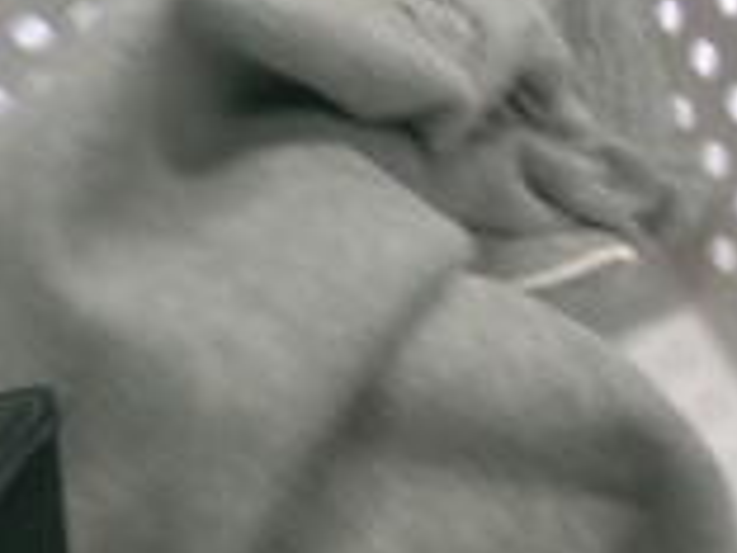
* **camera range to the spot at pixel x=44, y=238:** 5.7in.
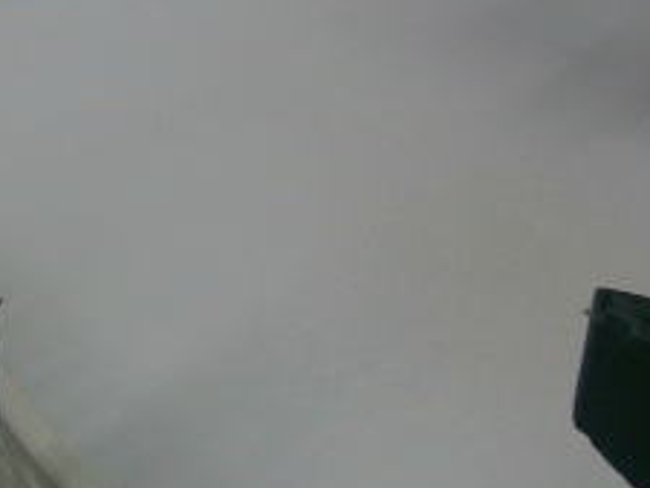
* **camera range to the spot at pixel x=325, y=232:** 11.4in.
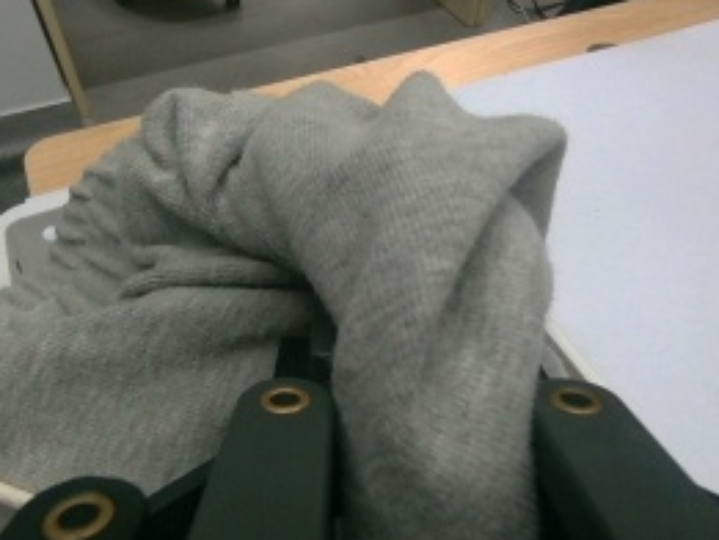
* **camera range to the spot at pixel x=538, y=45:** 24.0in.
